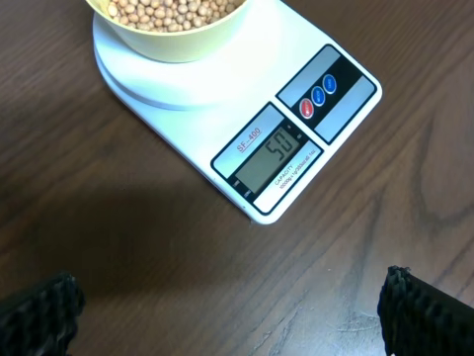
The left/right gap between the gripper fingers and the scale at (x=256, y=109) measures 1.7 centimetres to the right.
The Euclidean distance from the gripper fingertips to the bowl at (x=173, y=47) is 17.0 centimetres.
To line up on the scale, the camera view shows the gripper should go up.
